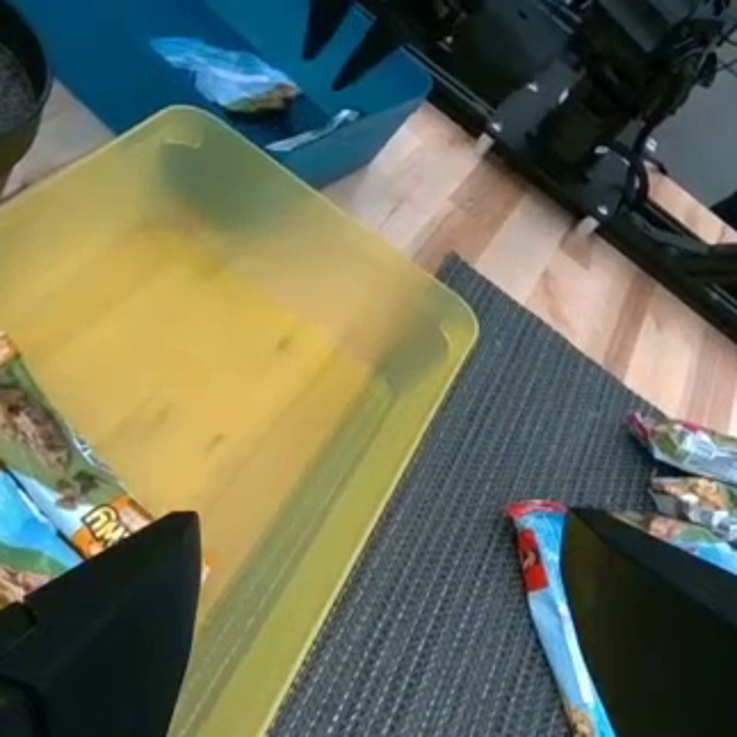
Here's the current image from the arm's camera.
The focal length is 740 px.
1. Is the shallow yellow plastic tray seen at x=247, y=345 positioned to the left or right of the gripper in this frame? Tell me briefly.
I'm going with left.
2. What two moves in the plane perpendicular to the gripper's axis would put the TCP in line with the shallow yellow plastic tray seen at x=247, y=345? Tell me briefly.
Shift 49 mm left and 40 mm down.
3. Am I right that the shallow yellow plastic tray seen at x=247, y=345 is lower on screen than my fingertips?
No.
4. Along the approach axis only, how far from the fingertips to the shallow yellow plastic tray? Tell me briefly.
The shallow yellow plastic tray is 278 mm ahead.
